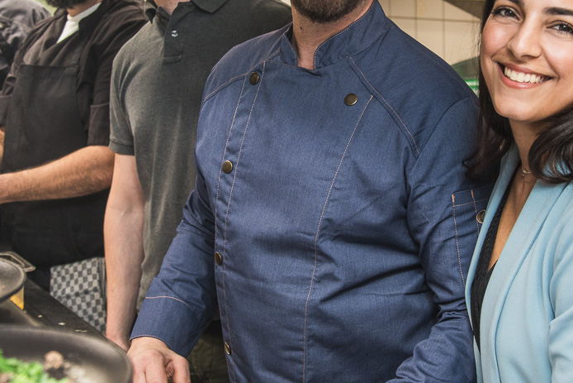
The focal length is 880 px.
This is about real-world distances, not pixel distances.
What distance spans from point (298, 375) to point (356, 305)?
15cm

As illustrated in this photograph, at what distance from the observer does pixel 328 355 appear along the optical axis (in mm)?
1355

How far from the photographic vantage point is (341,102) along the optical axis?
1371mm

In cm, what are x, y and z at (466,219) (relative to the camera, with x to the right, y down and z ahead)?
(26, 4, 128)

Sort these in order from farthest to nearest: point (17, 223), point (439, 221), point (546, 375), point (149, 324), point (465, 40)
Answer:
point (465, 40)
point (17, 223)
point (149, 324)
point (439, 221)
point (546, 375)

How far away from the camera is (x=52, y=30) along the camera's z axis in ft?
8.14

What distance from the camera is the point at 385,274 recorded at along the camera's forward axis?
4.38 ft

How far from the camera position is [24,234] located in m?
2.35

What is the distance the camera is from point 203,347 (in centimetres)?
209

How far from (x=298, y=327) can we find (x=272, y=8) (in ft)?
2.90

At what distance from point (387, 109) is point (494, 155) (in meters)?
0.18

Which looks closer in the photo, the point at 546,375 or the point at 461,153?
the point at 546,375

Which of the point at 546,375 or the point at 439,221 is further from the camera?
the point at 439,221

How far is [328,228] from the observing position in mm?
1322

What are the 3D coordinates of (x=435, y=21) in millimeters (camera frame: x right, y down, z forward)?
(710, -805, 4132)

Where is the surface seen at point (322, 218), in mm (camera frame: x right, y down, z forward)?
(54, 40, 1324)

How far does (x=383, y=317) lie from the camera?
4.36 ft

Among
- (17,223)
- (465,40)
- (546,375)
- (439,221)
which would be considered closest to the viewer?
(546,375)

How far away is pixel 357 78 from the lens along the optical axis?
54.0 inches

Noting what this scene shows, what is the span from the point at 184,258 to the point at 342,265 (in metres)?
0.37

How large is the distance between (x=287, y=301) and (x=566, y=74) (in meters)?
0.54

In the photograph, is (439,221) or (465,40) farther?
(465,40)

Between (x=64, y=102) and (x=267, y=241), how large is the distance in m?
1.15
